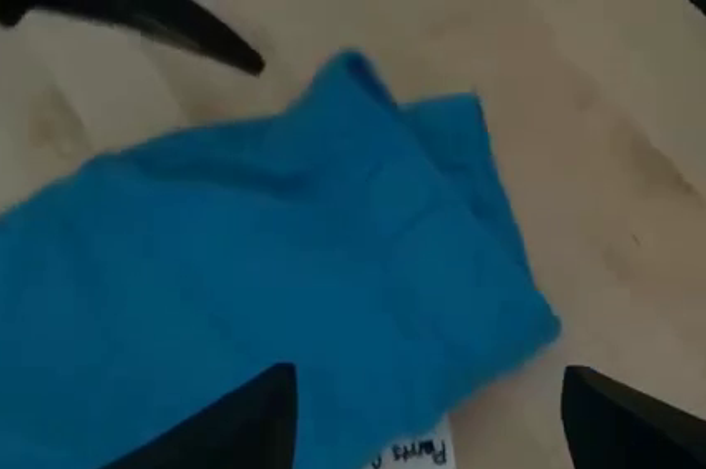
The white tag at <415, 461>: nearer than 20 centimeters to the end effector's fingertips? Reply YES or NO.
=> YES
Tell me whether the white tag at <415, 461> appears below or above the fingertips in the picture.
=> Below
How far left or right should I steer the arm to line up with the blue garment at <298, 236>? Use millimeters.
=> 46 millimeters to the left
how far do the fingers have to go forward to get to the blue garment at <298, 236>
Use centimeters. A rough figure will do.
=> About 10 centimeters
